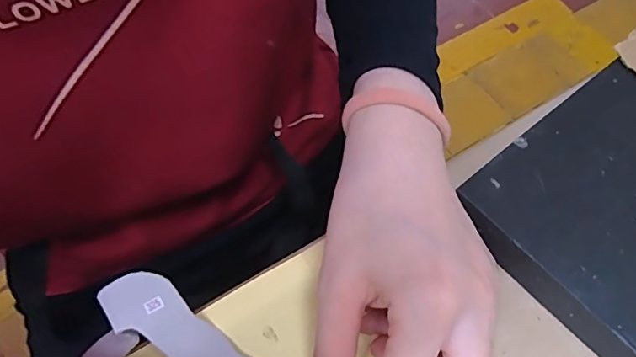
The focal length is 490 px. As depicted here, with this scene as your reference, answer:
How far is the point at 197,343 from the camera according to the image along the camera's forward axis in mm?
226

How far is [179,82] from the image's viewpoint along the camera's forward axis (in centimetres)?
27.6

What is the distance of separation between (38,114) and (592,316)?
0.880 ft

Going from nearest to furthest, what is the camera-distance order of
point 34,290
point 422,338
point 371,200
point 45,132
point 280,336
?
1. point 422,338
2. point 371,200
3. point 280,336
4. point 45,132
5. point 34,290

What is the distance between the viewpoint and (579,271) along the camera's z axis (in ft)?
0.665

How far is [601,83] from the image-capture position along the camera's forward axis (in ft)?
0.843

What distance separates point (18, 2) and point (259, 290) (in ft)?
0.491

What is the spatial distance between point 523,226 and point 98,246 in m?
0.299

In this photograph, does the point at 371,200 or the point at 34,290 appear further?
the point at 34,290

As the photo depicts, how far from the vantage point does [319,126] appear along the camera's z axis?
1.406 feet

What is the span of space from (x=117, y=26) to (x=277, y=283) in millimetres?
135

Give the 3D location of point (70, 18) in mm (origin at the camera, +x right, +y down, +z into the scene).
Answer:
(-100, -65, 245)

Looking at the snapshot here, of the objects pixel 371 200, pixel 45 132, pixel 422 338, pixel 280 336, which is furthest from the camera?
pixel 45 132

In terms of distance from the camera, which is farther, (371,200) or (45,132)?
(45,132)

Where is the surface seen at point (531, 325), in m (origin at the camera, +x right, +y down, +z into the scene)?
(0.103, 0.071, 0.216)

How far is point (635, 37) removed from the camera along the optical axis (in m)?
0.262

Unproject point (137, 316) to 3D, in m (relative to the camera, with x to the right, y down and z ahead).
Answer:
(-0.073, 0.059, 0.223)

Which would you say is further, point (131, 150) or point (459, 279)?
point (131, 150)

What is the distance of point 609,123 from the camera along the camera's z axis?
0.244 meters

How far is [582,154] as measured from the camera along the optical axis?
23.6 cm

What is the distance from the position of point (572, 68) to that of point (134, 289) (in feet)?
4.275

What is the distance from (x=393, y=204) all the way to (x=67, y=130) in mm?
167

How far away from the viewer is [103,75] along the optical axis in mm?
262
